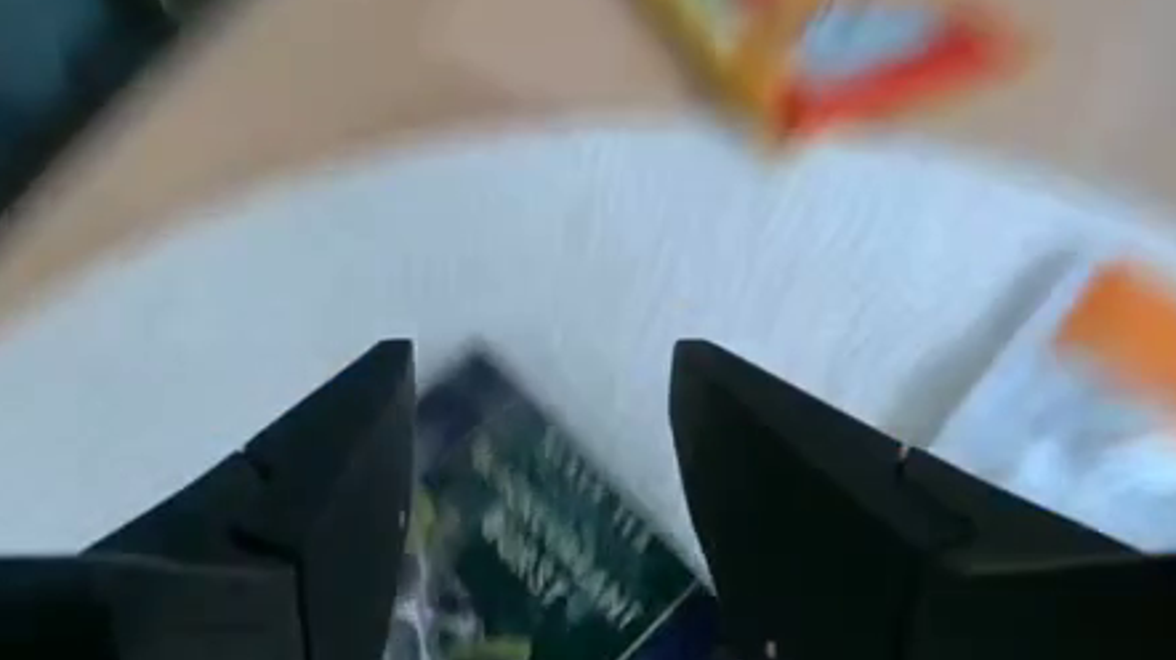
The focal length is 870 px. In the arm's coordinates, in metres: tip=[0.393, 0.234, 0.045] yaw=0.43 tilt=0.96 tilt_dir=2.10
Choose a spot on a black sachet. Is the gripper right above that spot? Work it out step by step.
Black sachet: pixel (538, 541)
Where the gripper would land: (577, 486)
Offset right in the image ≈ -0.006 m
Offset up in the image ≈ -0.009 m
Image right, in the arm's axes = (cos(yaw), sin(yaw)) = (cos(0.43), sin(0.43)) = (0.909, 0.417)
Image up, in the arm's axes = (-sin(yaw), cos(yaw)) = (-0.417, 0.909)
Move = offset right · image right + offset up · image up = -0.006 · (0.909, 0.417) + (-0.009) · (-0.417, 0.909) = (-0.002, -0.011) m
New position = tip + move = (0.393, 0.234) + (-0.002, -0.011) = (0.391, 0.223) m
Length of the move = √((-0.002)² + (-0.011)²) = 0.011 m
Lined up (within 0.02 m)? 0.011 < 0.02, so yes
